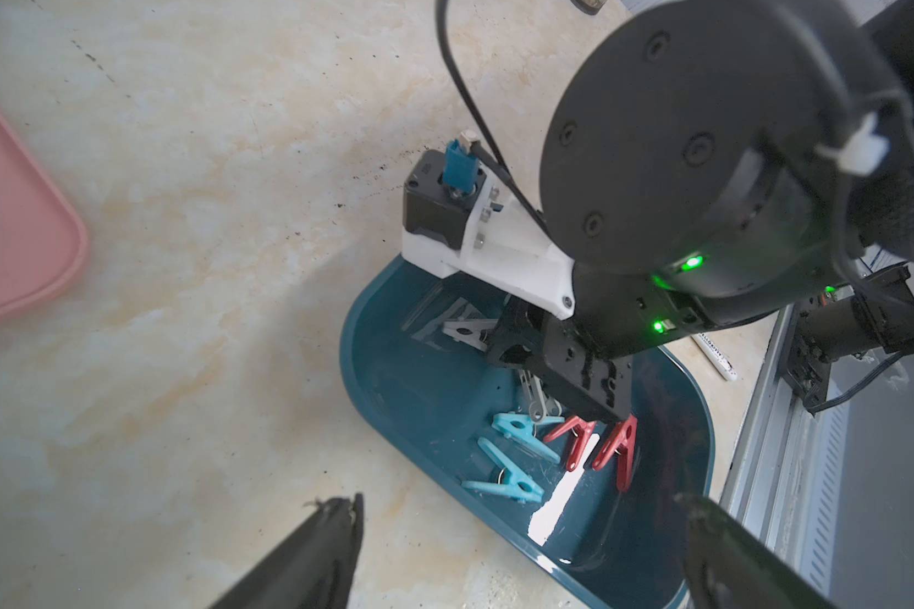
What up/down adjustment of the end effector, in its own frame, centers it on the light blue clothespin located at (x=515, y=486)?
Down: 12.3 centimetres.
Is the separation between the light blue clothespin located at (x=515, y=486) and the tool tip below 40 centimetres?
Yes.
